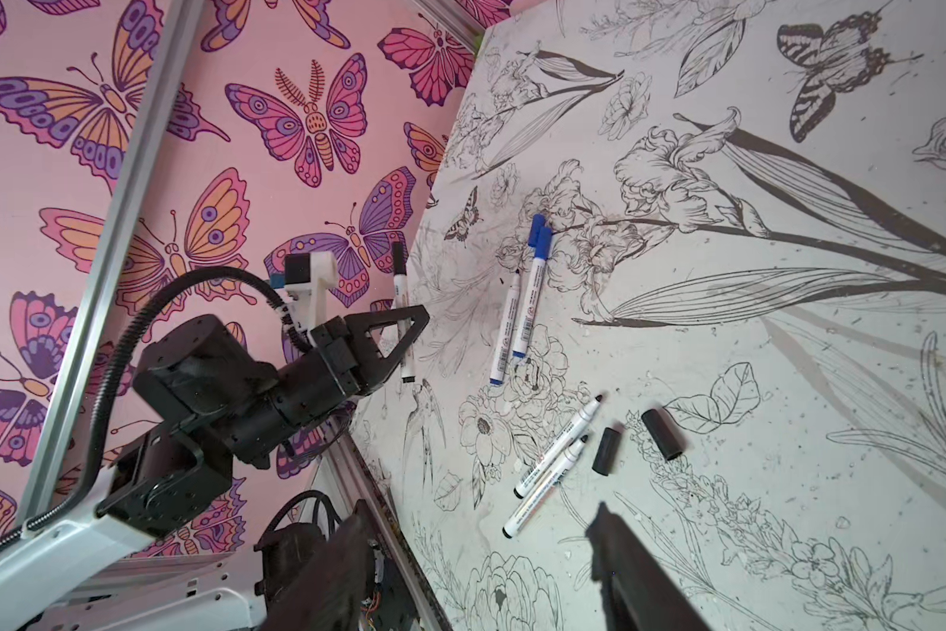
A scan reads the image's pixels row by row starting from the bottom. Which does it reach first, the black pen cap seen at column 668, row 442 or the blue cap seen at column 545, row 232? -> the black pen cap
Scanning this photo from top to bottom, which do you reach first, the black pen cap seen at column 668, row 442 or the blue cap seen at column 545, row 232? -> the blue cap
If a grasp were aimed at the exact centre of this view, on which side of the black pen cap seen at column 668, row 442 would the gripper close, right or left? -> left
